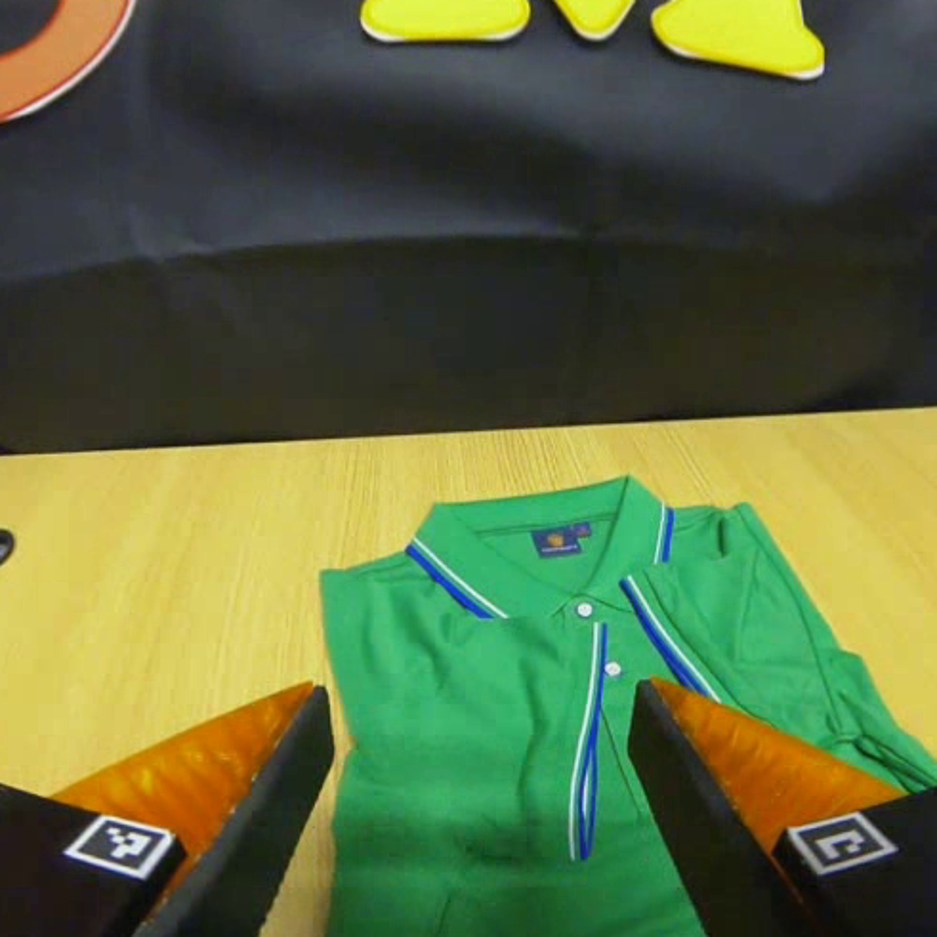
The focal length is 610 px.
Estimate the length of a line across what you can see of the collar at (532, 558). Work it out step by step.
Physical size ≈ 14.4 cm
Edges: (431, 574), (669, 538)
Size in pixels = √((669 - 431)² + (574 - 538)²) = 241 px
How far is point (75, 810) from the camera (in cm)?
6.3
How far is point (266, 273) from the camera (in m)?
0.377
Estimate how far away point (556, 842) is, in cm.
19.1
